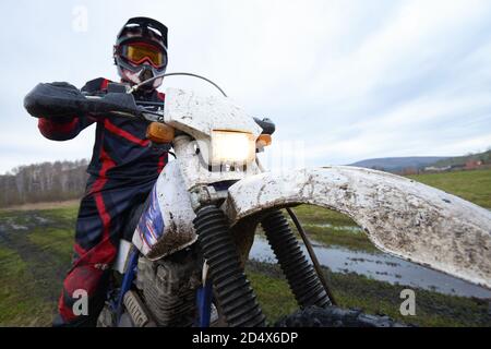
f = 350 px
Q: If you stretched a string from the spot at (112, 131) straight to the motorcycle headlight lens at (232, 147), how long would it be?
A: approximately 75 cm
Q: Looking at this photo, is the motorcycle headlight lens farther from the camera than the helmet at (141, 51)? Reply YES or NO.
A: NO
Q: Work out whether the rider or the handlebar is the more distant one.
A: the rider
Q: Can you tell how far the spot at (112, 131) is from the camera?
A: approximately 158 cm
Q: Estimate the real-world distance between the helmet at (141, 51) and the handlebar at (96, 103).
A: approximately 62 cm
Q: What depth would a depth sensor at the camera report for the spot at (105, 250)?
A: approximately 145 cm
